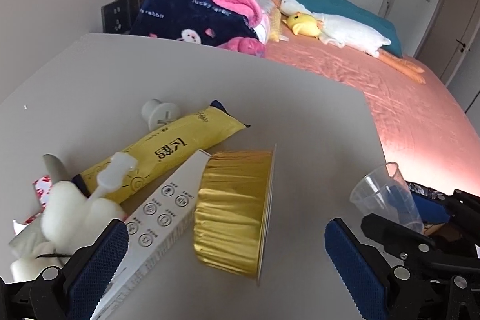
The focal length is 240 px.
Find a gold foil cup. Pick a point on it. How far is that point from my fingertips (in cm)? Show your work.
Where the fingertips would meet: pixel (227, 223), depth ≈ 13.1 cm
Gold foil cup: pixel (231, 213), depth ≈ 10.0 cm
Forward = object depth - fingertip depth = 10.0 - 13.1 = -3.1 cm
Right of the fingertips ≈ 0.2 cm
Down from the fingertips ≈ -1.2 cm
Distance = sqrt(forward^2 + right^2 + down^2) = sqrt((-3.1)^2 + 0.2^2 + (-1.2)^2) = 3.3 cm
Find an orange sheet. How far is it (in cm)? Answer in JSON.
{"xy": [426, 132], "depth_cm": 83.7}
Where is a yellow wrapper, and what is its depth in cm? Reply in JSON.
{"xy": [171, 144], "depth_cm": 17.9}
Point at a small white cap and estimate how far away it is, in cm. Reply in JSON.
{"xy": [158, 114], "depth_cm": 19.5}
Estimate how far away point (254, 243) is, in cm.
9.5
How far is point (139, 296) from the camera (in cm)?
12.8
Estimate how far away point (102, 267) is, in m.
0.080
